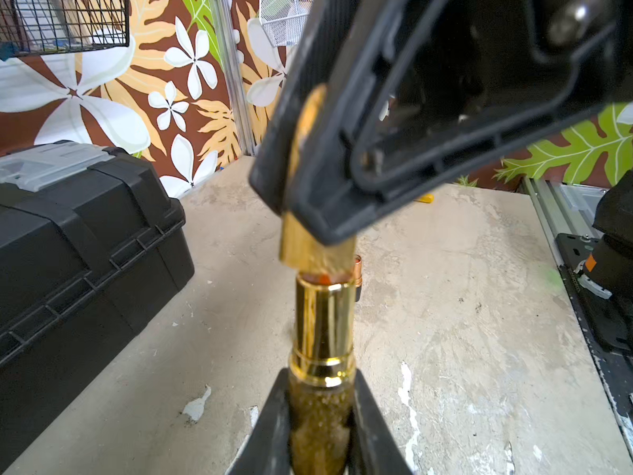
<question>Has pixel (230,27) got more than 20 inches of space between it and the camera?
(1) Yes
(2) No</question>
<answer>1</answer>
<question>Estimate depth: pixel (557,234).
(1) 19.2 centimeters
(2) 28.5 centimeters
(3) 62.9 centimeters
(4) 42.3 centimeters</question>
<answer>4</answer>
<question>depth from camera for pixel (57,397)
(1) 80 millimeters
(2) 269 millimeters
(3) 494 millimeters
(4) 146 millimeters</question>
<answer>2</answer>
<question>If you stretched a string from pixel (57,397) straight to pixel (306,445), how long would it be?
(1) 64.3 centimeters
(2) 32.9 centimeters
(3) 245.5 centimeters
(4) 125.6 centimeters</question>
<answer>2</answer>
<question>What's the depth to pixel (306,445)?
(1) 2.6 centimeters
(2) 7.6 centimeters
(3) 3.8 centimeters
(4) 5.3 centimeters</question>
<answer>2</answer>
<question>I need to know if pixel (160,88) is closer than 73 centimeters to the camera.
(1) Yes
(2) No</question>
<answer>1</answer>
